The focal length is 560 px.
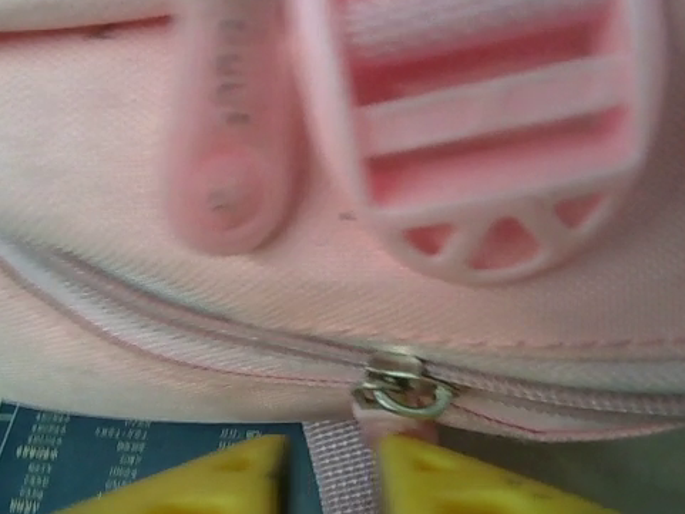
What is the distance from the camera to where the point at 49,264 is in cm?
10.3

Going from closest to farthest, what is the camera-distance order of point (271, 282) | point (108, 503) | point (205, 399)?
point (108, 503), point (271, 282), point (205, 399)

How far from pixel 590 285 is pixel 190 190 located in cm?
6.1

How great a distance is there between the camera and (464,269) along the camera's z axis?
8.1cm

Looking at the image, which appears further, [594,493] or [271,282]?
[594,493]

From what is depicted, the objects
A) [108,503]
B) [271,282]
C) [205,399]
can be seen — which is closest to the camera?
[108,503]

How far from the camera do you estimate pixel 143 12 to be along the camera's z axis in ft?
0.263

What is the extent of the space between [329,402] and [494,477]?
42 millimetres

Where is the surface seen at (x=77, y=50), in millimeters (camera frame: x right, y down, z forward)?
(-41, -32, 84)

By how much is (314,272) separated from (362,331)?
1.3cm

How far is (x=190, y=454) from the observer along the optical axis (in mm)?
138

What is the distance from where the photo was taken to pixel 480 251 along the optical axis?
0.264 ft

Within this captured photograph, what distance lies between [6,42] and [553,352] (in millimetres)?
100

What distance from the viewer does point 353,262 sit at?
3.43 inches

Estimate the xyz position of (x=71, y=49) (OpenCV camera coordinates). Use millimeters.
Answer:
(-42, -32, 85)

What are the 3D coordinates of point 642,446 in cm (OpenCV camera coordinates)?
(6.7, 4.2, 12.6)

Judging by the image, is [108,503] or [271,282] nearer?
[108,503]

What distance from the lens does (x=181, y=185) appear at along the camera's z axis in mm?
80

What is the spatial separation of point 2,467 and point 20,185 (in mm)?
108

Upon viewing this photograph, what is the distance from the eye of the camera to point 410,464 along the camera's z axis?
0.261ft

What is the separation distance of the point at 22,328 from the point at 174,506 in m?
0.060

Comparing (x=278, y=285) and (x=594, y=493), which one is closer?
(x=278, y=285)

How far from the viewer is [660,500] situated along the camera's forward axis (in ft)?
0.396
